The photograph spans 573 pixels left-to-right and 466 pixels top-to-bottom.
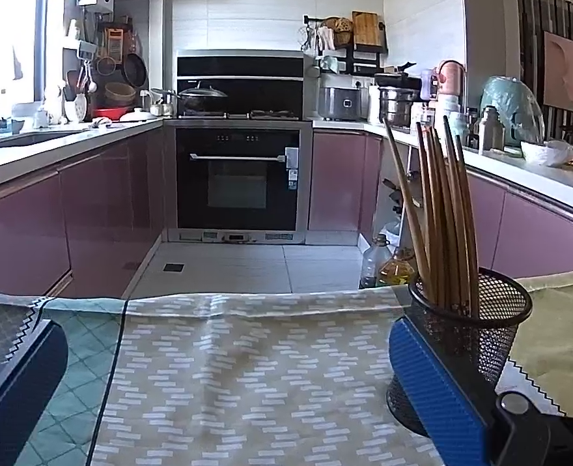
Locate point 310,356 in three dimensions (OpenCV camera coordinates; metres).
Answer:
(0.022, 0.104, 0.327)

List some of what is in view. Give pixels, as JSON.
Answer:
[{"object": "dark cable", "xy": [102, 405]}]

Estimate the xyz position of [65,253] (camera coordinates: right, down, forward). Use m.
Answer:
(-0.630, 0.066, 1.028)

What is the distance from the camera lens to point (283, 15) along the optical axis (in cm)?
257.6

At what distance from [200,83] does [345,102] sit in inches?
38.64

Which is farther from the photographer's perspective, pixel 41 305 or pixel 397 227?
pixel 397 227

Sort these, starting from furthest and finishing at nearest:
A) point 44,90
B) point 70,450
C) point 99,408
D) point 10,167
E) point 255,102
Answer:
1. point 255,102
2. point 44,90
3. point 10,167
4. point 99,408
5. point 70,450

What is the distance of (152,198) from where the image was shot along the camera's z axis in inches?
84.24

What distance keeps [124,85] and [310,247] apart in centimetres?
166.4

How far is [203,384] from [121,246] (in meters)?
1.458

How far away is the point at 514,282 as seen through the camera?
0.831 ft

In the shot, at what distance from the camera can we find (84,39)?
2.007 m

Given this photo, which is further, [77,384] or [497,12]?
[497,12]

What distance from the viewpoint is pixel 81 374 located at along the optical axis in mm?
266

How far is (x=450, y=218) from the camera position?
282 millimetres

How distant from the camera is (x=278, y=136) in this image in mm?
2327

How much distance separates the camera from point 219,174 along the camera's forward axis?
237.9 centimetres

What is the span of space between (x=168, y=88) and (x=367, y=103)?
4.545ft
